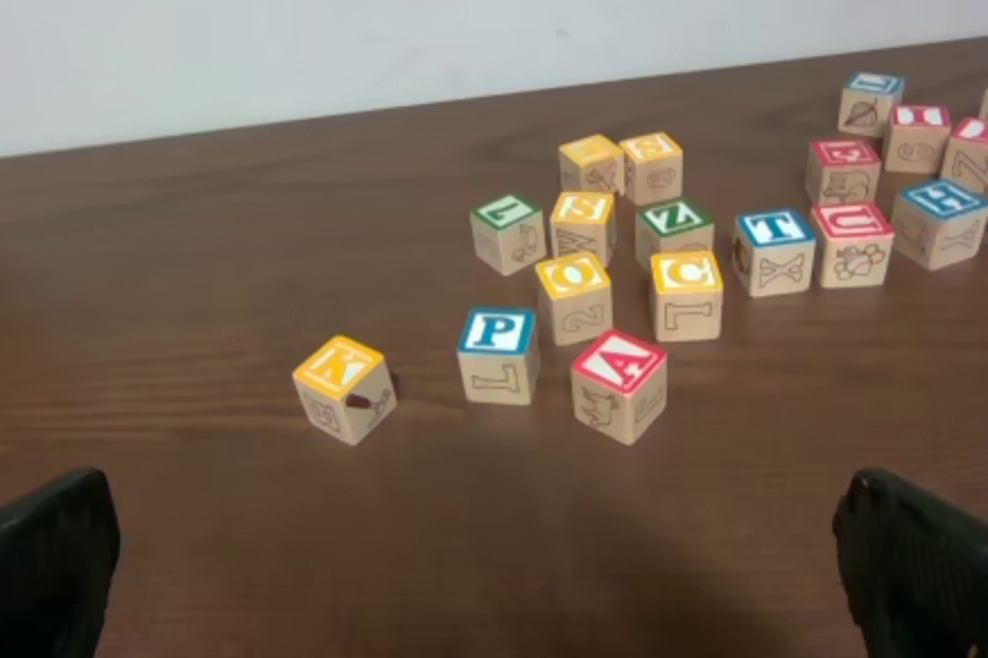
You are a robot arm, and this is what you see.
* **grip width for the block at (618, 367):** 4 cm
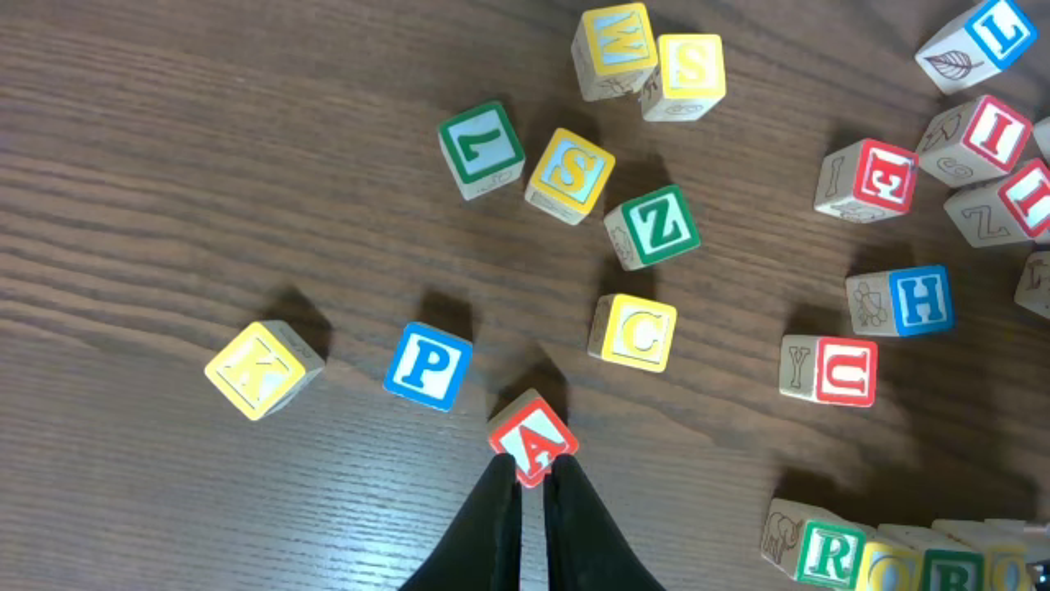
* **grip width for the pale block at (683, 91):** 3 cm
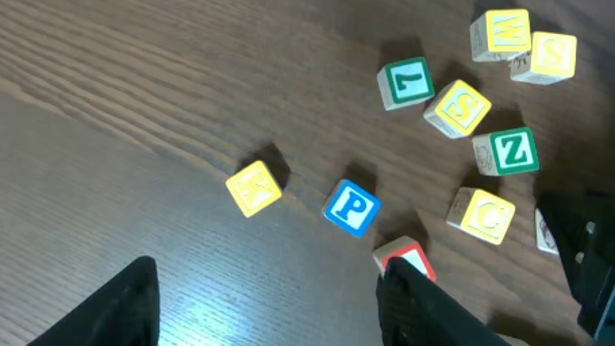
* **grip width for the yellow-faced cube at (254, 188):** 3 cm
